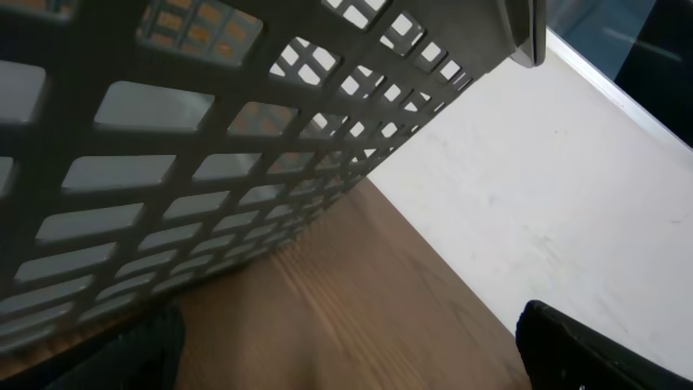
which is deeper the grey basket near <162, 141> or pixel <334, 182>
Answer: pixel <334, 182>
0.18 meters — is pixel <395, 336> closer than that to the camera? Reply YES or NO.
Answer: NO
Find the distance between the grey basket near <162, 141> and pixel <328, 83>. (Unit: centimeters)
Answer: 5.5 centimeters
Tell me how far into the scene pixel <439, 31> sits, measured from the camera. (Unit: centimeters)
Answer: 13.4 centimeters
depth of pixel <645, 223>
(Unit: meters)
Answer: 0.495 meters
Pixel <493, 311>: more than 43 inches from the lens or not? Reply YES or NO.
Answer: NO
